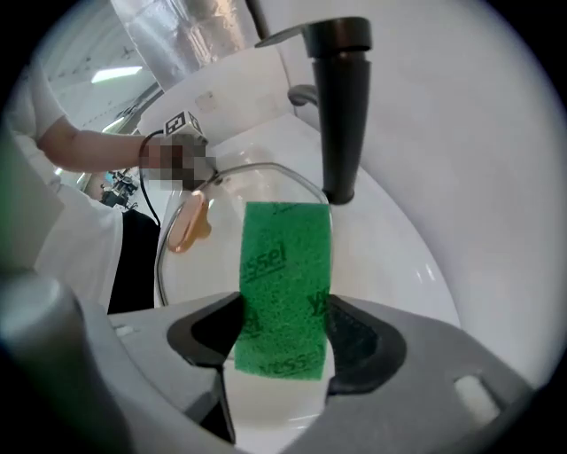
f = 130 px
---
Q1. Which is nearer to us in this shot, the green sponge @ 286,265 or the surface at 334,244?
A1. The green sponge @ 286,265

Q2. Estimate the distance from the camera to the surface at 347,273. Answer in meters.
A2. 0.133m

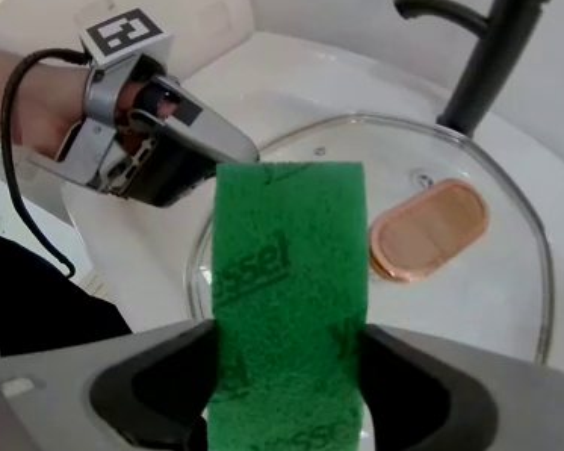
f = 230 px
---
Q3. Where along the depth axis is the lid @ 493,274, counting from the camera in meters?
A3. 0.147m

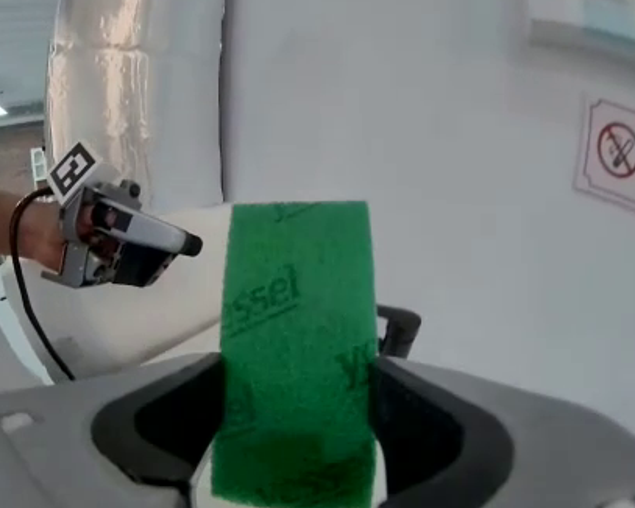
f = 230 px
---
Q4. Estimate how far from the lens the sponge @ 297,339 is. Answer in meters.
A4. 0.107m

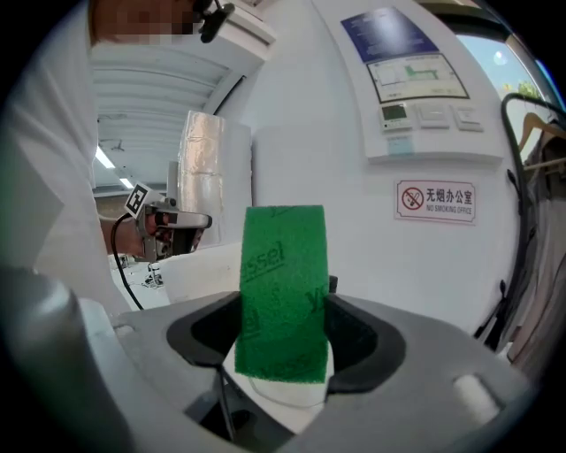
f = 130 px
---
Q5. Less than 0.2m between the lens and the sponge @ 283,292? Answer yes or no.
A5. Yes

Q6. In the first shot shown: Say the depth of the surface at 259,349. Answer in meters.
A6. 0.079m

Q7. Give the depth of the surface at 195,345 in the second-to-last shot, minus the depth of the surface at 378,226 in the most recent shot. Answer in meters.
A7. 0.058m

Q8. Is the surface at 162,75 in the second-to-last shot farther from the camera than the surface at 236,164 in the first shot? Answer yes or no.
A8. Yes

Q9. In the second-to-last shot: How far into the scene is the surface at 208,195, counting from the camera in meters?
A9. 0.528m

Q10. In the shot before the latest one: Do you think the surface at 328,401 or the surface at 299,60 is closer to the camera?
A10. The surface at 328,401

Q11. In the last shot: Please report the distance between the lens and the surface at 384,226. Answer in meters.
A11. 0.364m

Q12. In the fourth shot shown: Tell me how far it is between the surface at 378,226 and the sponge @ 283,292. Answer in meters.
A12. 0.421m

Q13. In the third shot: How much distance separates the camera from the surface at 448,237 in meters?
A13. 0.326m

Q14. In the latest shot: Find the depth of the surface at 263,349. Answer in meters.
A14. 0.077m

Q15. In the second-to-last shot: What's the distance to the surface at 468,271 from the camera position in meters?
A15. 0.321m

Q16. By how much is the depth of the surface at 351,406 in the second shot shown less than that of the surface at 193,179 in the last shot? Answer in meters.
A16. 0.434m

